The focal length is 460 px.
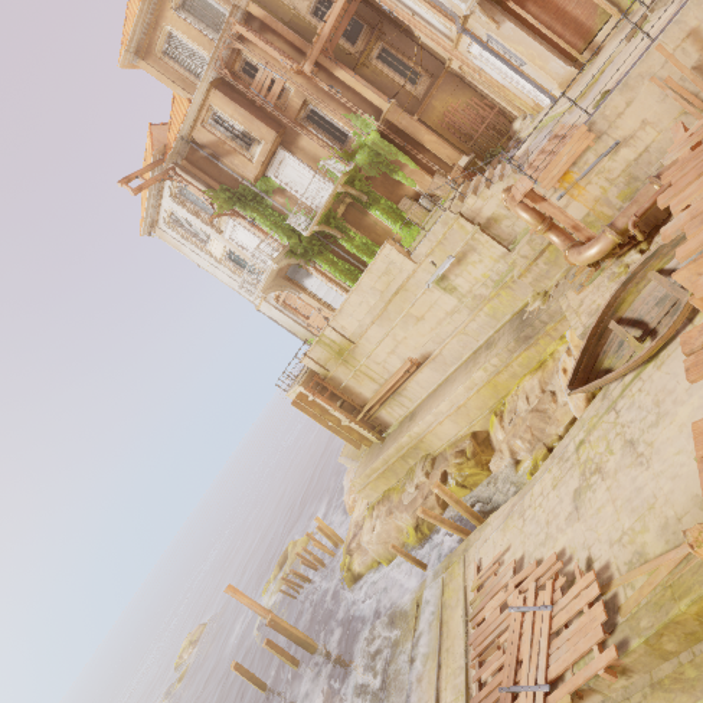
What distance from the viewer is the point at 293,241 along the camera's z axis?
24.3 m

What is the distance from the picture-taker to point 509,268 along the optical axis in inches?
659

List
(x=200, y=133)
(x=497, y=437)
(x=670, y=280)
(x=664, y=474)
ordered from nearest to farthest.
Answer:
(x=664, y=474), (x=670, y=280), (x=497, y=437), (x=200, y=133)

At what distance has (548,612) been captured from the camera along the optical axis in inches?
418

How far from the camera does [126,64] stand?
21927 millimetres

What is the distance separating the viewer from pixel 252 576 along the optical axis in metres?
52.8

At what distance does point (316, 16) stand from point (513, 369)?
19196 millimetres

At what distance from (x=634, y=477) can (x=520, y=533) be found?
4598 mm

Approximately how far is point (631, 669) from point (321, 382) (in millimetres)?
16460

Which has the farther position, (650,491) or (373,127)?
(373,127)

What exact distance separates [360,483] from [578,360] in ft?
47.0

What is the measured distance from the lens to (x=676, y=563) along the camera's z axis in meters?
8.20

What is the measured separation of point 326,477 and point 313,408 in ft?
88.8

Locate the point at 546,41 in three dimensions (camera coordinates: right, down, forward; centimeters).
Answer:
(684, -1087, 1500)

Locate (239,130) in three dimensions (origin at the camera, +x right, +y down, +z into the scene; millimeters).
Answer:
(-5588, -11171, 22422)

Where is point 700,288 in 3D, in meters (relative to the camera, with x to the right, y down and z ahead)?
(2.33, -0.42, 2.97)

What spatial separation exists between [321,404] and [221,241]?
36.6ft

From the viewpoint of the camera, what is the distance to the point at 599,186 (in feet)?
38.3

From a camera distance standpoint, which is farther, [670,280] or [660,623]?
[670,280]

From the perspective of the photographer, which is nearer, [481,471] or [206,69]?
[481,471]

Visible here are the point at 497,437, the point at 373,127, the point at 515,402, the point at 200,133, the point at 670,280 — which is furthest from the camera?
the point at 200,133

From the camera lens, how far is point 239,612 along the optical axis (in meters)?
47.8

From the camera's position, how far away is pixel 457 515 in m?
19.5
